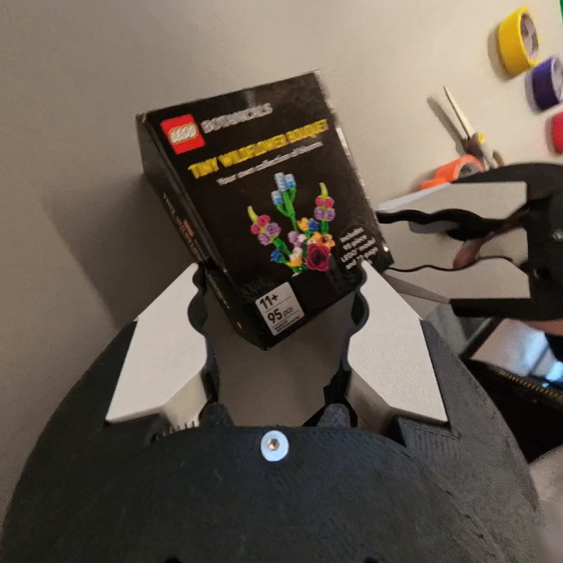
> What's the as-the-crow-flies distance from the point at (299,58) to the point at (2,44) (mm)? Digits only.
210
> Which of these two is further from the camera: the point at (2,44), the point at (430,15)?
point at (430,15)
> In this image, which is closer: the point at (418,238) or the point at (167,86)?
point at (167,86)
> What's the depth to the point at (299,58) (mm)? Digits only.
222
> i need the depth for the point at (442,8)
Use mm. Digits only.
337
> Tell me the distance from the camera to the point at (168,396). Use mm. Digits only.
64
